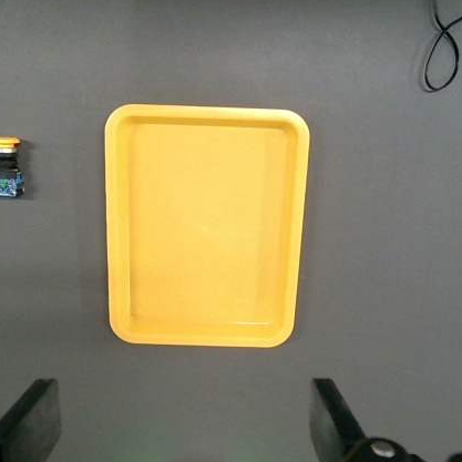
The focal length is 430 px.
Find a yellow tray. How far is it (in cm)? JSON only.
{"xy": [205, 181], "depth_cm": 59.3}
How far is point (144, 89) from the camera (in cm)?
56.8
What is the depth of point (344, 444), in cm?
11.3
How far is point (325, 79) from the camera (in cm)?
56.2
